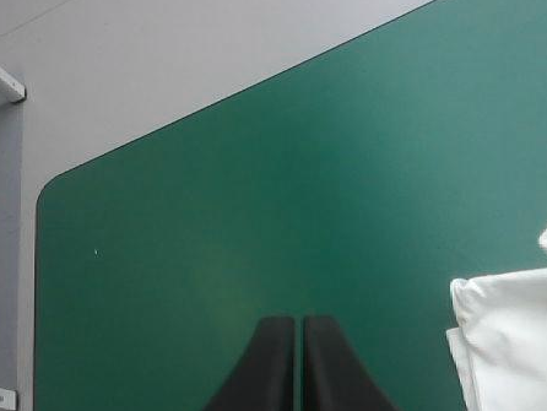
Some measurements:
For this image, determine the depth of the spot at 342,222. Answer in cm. It's about 51.9 cm away.
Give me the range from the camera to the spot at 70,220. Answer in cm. Roughly 66.7 cm.
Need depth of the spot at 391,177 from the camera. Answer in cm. That's 51.8 cm.
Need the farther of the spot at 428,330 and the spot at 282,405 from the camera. The spot at 428,330 is more distant.
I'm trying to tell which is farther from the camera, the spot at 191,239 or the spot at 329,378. The spot at 191,239 is further away.
